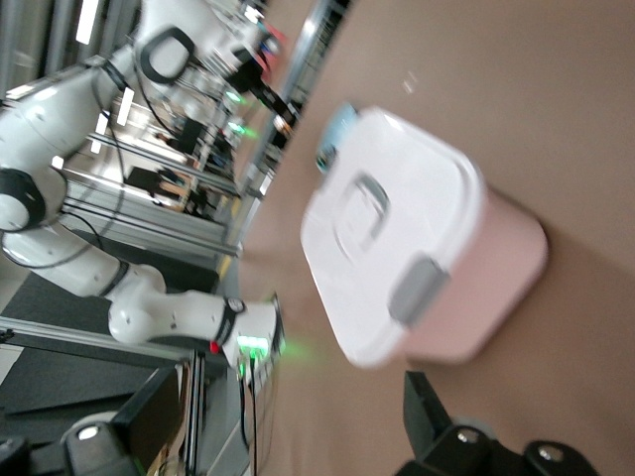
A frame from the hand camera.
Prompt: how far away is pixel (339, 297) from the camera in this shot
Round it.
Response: roughly 45 cm

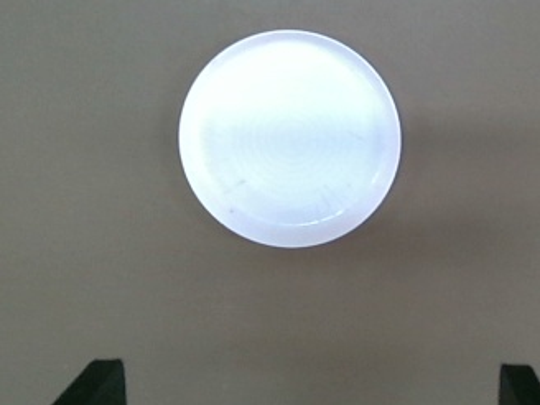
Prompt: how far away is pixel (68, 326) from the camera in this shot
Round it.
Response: roughly 62 cm

